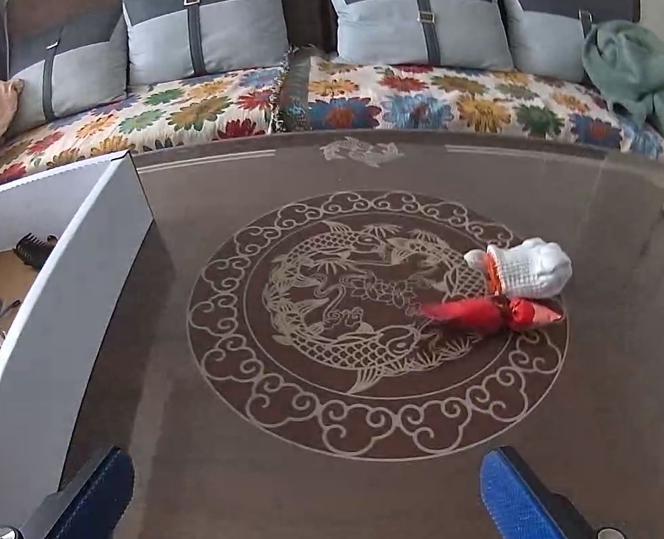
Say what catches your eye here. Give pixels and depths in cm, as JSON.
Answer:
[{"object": "white-walled box", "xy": [73, 335], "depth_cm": 31.0}, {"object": "white knitted glove", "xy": [527, 266], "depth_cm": 34.8}, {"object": "brown patterned table", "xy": [315, 510], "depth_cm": 24.4}, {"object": "red wrapper", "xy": [490, 316], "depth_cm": 33.2}]

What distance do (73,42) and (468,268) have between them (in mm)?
1514

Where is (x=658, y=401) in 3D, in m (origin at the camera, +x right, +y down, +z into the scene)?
(0.304, 0.105, 0.281)

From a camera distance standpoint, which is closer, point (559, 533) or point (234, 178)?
point (559, 533)

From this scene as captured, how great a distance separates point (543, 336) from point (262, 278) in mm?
274

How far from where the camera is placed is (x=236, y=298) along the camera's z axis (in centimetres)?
39.1

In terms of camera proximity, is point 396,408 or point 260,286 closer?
point 396,408

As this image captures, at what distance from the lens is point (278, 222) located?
476 millimetres

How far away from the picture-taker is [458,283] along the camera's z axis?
0.39m

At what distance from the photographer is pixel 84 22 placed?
112.7cm

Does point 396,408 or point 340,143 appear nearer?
point 396,408

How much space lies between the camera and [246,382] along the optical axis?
32.2cm

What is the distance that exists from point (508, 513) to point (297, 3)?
1506 mm

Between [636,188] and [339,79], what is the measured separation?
0.80 m

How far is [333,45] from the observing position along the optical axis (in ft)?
4.29

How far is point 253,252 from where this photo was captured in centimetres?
43.9

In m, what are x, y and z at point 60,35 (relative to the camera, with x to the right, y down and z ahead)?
(-0.959, -0.922, 1.118)

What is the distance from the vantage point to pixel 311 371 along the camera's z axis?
12.87 inches
